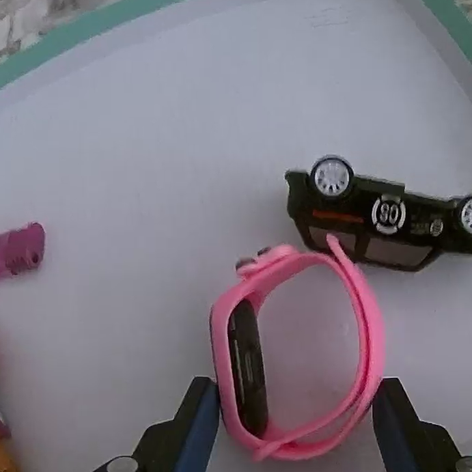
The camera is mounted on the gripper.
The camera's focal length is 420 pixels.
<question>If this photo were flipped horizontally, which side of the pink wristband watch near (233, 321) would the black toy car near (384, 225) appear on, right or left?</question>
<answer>Left</answer>
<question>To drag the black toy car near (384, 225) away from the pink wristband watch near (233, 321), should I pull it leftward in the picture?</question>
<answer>No</answer>
